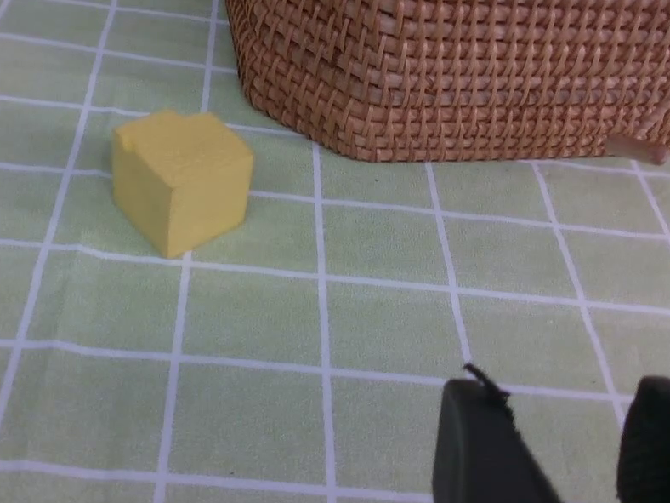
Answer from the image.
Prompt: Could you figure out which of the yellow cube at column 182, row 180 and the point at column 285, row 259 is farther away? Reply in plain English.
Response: Of the yellow cube at column 182, row 180 and the point at column 285, row 259, the more distant from the viewpoint is the point at column 285, row 259.

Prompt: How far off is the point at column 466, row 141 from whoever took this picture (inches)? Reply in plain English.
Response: Relative to the camera, the point at column 466, row 141 sits at a depth of 13.1 in.

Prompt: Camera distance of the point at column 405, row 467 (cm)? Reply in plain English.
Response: The distance from the camera to the point at column 405, row 467 is 23.6 cm.

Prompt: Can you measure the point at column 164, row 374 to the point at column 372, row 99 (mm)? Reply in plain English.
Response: The estimated distance from the point at column 372, row 99 to the point at column 164, row 374 is 137 mm.

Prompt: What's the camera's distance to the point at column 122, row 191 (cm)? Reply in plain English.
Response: From the lens, the point at column 122, row 191 is about 26.9 cm away.

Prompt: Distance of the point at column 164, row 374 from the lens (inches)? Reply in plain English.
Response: Looking through the camera, the point at column 164, row 374 is about 9.3 in away.

